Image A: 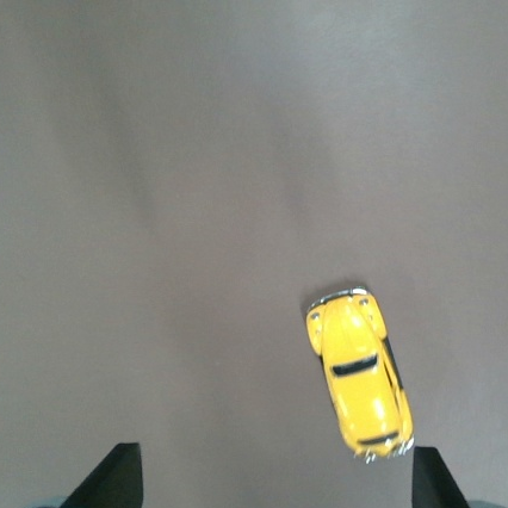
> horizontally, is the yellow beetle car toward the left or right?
Right
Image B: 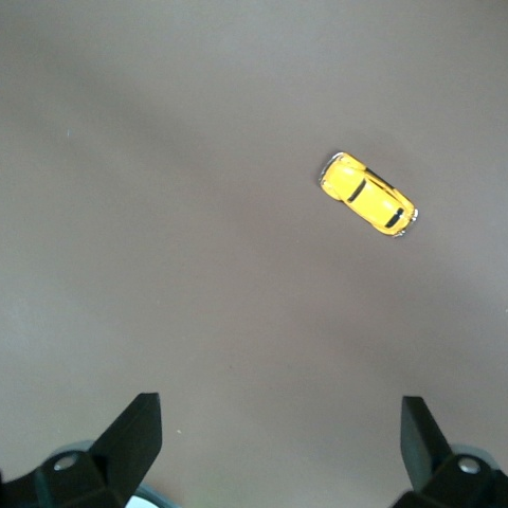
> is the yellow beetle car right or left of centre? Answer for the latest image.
Right
